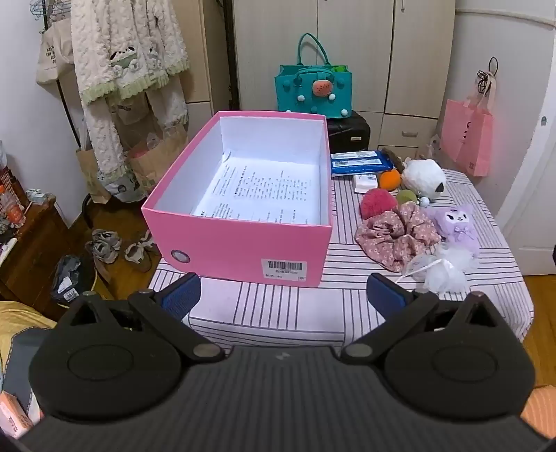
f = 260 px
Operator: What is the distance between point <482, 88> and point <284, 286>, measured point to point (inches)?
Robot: I get 41.8in.
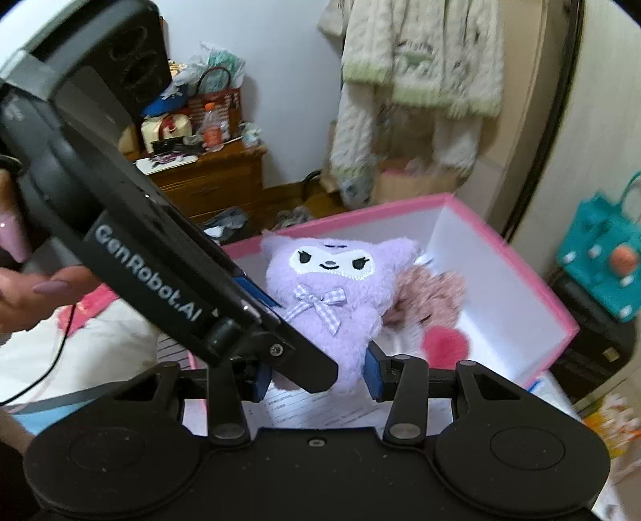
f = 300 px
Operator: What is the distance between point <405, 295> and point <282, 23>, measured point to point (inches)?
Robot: I get 49.2in.
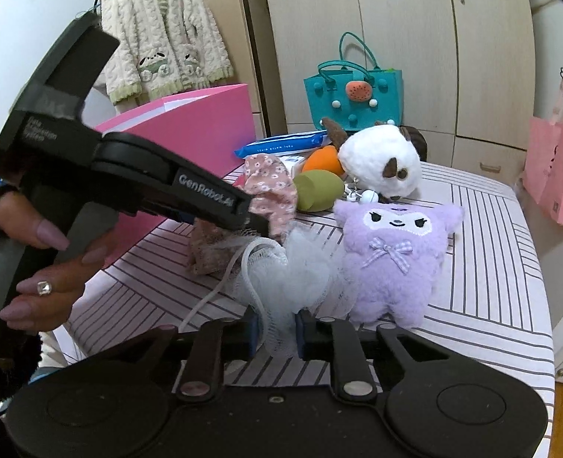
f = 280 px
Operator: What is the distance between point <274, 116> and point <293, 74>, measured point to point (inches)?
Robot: I get 9.2in.
